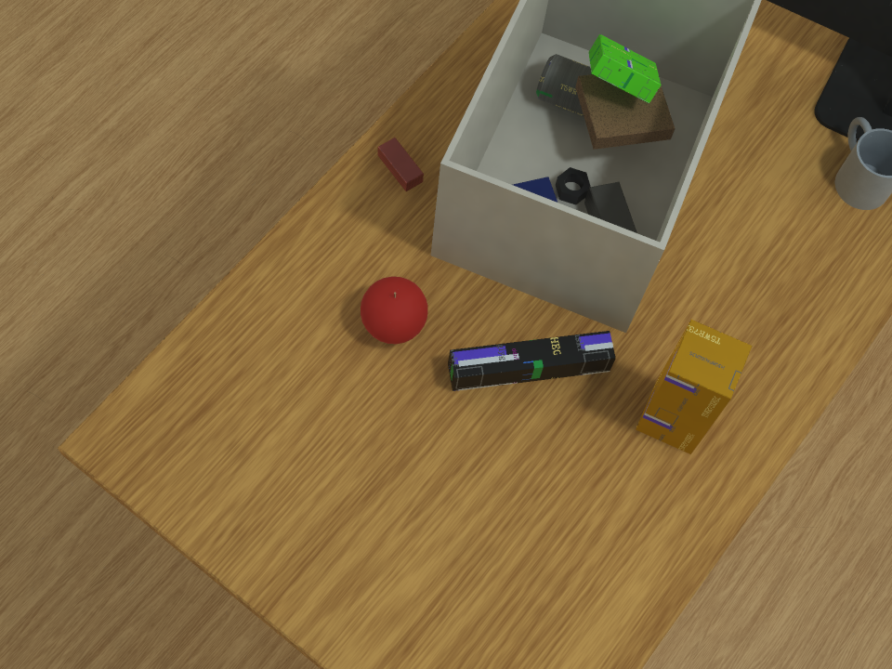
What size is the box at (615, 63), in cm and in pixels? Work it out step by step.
Real size ≈ 9.8 cm
Edges: (589, 50), (659, 87)
Apparent size = √((659 - 589)² + (87 - 50)²) = 79 px
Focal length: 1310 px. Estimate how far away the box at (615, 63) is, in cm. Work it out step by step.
Depth = focal length × real size / apparent size = 1310 × 9.8 / 79 = 162.5 cm
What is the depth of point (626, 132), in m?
1.610
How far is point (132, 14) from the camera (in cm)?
272.2
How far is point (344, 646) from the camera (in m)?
1.429
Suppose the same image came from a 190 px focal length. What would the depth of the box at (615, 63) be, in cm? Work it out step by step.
Depth = focal length × real size / apparent size = 190 × 9.8 / 79 = 23.6 cm
